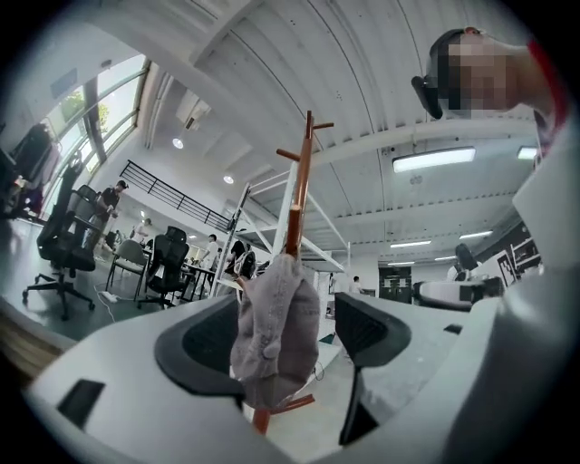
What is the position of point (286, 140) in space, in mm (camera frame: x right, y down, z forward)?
(-48, -1274, 1720)

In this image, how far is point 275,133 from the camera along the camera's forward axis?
1628 mm

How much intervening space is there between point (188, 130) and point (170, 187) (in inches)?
90.82

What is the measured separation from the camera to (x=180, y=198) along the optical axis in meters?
4.738

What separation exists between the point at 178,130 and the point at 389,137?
6.350 metres

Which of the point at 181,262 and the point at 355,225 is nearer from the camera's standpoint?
the point at 181,262

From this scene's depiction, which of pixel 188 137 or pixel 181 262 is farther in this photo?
pixel 188 137

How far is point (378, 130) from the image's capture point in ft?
4.263

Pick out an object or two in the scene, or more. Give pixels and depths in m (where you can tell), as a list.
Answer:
- grey cap (277, 334)
- wooden coat rack (304, 181): 0.327 m

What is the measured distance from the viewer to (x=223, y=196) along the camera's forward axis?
6.410 m

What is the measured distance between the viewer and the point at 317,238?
2090 mm

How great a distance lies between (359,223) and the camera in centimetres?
325.7

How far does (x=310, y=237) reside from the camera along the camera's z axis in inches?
82.55

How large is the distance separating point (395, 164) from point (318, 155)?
1.011 metres

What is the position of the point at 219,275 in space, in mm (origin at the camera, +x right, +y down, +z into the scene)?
(-542, 338, 960)

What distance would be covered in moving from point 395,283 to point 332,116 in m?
7.926

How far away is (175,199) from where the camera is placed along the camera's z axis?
4537 mm

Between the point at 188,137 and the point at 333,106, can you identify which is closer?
the point at 333,106
